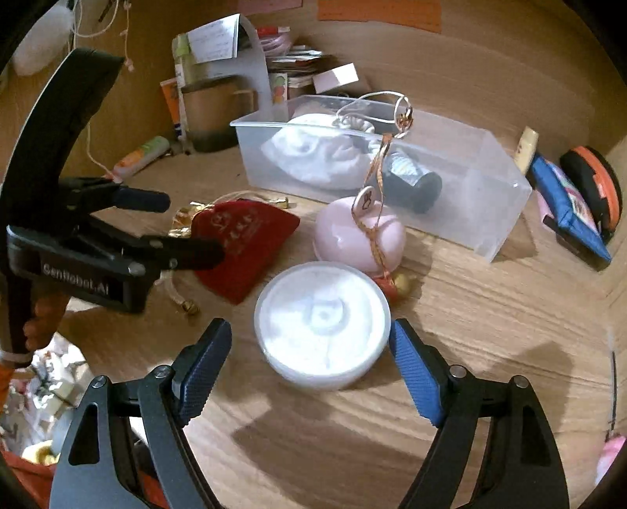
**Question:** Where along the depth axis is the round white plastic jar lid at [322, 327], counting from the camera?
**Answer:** That's 4.2 inches.

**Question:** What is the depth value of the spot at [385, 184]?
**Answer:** Looks like 7.0 inches.

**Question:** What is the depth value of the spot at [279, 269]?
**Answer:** Its depth is about 6.6 inches.

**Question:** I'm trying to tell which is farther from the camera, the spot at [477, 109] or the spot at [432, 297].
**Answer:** The spot at [477, 109] lies farther out.

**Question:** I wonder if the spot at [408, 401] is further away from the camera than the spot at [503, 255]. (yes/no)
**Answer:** no

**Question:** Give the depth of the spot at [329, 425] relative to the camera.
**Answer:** Approximately 3.9 inches.

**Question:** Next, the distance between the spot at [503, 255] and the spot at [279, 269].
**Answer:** They're about 7.9 inches apart.

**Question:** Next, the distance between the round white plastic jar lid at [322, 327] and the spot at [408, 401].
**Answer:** About 2.5 inches.

